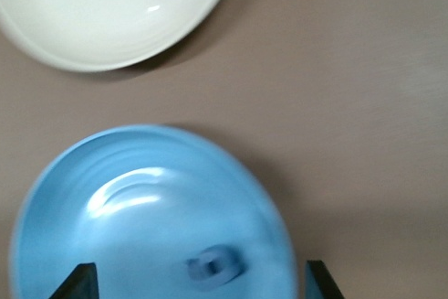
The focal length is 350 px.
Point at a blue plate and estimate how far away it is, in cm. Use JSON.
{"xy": [182, 232], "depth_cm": 24.9}
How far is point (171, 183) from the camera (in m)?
0.251
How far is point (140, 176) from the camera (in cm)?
25.4
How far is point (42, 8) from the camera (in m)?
0.278
